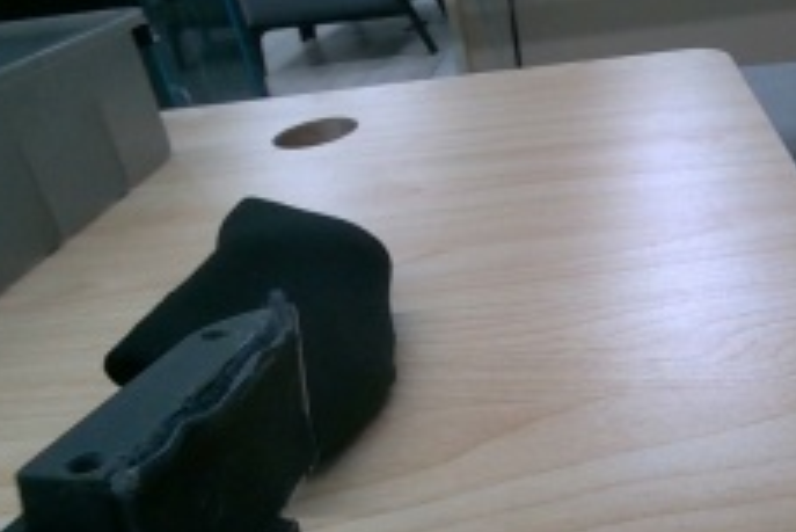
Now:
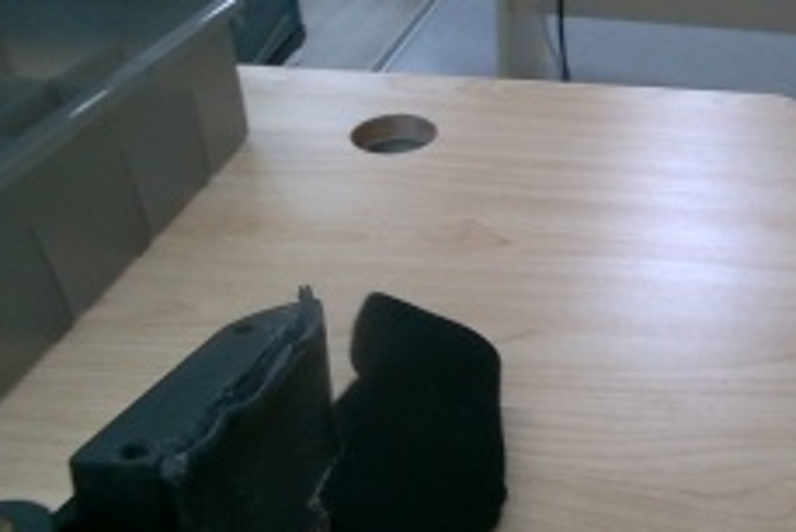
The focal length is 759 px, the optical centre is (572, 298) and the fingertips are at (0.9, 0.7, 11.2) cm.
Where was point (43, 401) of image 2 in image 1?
out of view
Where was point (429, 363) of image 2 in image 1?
[300, 241]
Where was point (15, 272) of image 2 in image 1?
out of view
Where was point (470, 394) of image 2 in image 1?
[351, 275]
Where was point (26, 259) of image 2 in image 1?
out of view
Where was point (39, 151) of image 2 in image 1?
out of view
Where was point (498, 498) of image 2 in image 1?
[386, 381]
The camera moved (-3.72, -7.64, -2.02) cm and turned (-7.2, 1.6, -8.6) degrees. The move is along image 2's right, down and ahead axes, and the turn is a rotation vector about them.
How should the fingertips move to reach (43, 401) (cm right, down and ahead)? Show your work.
Same point in image 1: out of view, so can't triangulate
Estimated depth ≈ 27.4 cm
Right of the camera ≈ -19.3 cm
Down from the camera ≈ 3.8 cm
Offset = (right, down, depth) − fingertips = (-19.3, 3.8, 27.4) − (0.9, 0.7, 11.2) = (-20.2, 3.1, 16.2) cm
Is that point where the fingertips would close? no
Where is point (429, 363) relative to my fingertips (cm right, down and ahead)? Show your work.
Same point in image 1: (300, 241)
Lens distortion: small
Without the rotation = (300, 241) rotated by (7.2, -1.6, 8.6) degrees = (289, 100)
Parallax in y = 100 − 363 = -263 px
Pixels from centre = 100 − 298 = -198 px
Depth = (focal length × move down − pixels from centre × move ahead) / parallax = (759 × (-7.64) − (-198) × (-2.02)) / (-263) = (-5798.76 − 399.96) / (-263) = -6198.72 / (-263) = 23.6 cm
Right of the camera = (x − centre x) × depth / focal length = (429 − 572) × 23.6 / 759 = -4.4 cm
Down from the camera = (y − centre y) × depth / focal length = (363 − 298) × 23.6 / 759 = 2.0 cm
Offset = (right, down, depth) − fingertips = (-4.4, 2.0, 23.6) − (0.9, 0.7, 11.2) = (-5.3, 1.3, 12.4) cm
Is that point where the fingertips would close? no
